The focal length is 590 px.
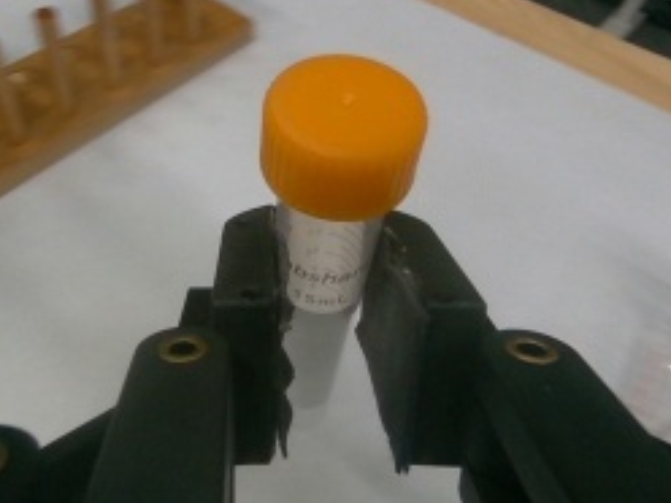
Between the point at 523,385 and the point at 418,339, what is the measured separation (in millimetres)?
14

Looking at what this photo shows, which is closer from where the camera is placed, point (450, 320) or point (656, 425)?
point (450, 320)

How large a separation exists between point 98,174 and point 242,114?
0.088 metres

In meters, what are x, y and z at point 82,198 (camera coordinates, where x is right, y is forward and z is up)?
(-0.125, 0.278, 0.026)

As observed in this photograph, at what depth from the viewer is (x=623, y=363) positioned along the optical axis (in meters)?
0.270

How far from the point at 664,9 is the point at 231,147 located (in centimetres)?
178.7

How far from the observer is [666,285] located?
0.301m

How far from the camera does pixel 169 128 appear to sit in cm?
31.5

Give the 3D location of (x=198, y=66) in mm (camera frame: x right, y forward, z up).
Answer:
(-81, 339, 111)

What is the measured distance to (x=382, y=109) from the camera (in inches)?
2.50

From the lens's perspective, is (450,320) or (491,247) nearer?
(450,320)

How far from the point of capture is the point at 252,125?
12.79 inches

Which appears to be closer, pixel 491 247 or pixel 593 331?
pixel 593 331

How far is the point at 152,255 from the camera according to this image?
0.869 feet

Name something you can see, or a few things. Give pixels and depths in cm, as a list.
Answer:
- orange-capped tube (339,193): 6.4 cm

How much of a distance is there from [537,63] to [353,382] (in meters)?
0.263

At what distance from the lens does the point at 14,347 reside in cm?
22.8

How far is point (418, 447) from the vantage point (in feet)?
0.273
